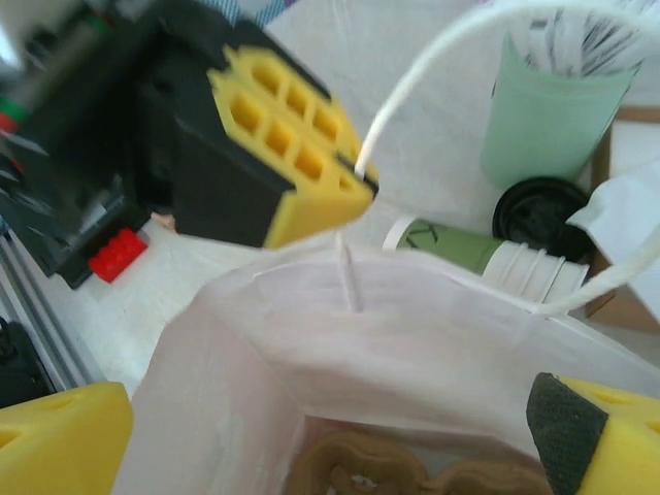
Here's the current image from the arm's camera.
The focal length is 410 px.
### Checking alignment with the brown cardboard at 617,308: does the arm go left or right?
right

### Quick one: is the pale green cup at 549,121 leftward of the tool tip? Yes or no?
No

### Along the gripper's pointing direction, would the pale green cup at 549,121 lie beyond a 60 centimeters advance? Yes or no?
No

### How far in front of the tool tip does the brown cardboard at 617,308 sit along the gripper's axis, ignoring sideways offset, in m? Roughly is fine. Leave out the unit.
0.21

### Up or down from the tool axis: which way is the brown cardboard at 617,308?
down

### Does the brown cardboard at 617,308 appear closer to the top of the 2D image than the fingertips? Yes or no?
Yes

